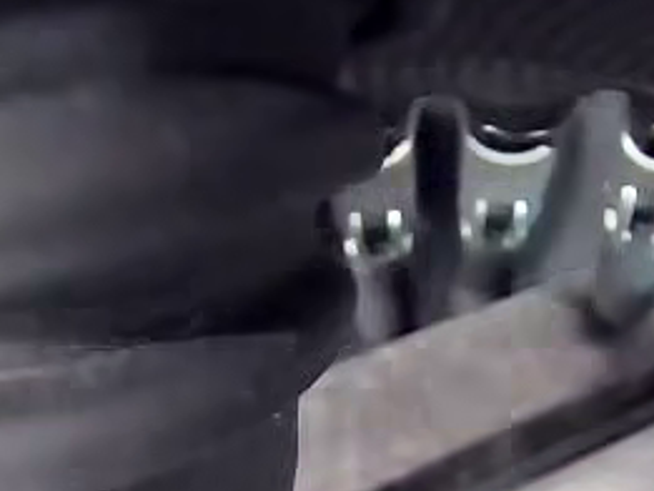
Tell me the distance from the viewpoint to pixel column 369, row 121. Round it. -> 2 inches.
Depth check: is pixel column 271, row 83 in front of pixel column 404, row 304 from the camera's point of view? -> Yes.
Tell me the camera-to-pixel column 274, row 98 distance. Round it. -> 2 inches.
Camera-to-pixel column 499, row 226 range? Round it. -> 5 inches.
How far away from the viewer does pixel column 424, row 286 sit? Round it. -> 6 inches.
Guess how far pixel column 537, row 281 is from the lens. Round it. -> 6 inches.
